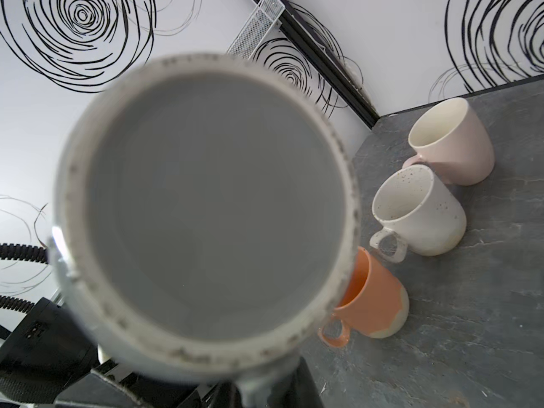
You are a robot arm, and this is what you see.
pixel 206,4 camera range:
68 centimetres
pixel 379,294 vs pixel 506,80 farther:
pixel 506,80
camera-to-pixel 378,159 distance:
66 centimetres
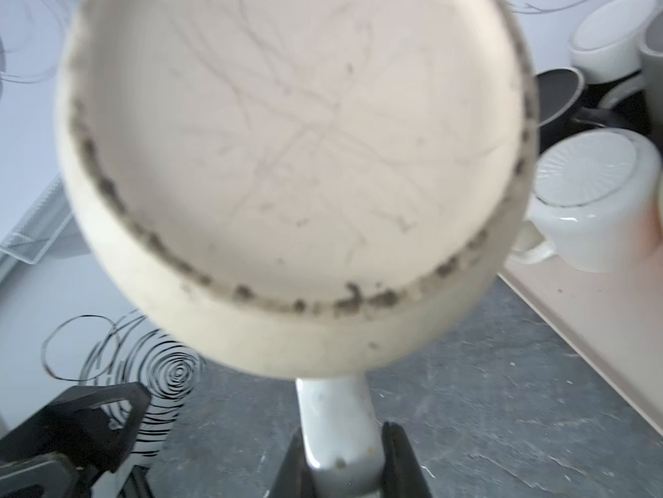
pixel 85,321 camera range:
68 centimetres
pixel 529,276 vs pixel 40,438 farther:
pixel 529,276
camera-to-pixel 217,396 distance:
64 centimetres
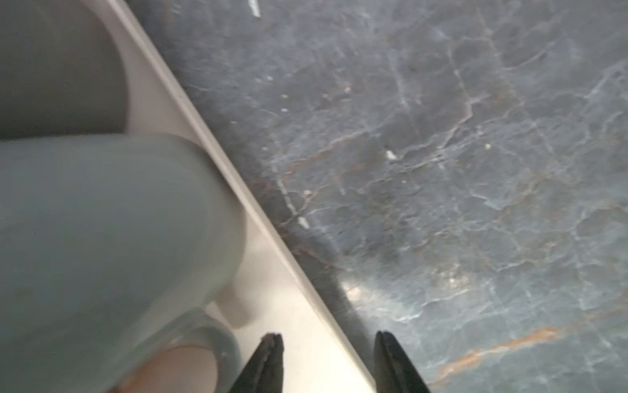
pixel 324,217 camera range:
12 centimetres
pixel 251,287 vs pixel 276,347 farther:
pixel 251,287
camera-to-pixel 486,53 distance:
10 centimetres
